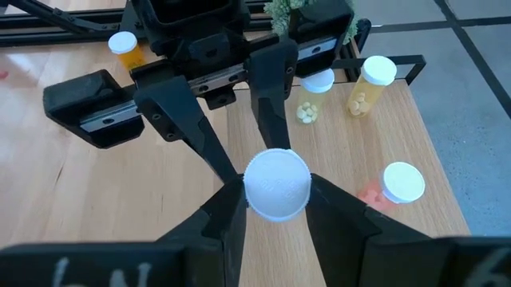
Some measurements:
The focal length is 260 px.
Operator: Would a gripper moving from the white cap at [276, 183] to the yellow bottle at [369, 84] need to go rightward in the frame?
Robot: yes
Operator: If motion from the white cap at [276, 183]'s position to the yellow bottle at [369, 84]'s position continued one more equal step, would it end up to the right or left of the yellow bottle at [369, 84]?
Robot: right
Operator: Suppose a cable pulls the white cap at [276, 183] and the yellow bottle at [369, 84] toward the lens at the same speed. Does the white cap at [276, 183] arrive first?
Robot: yes
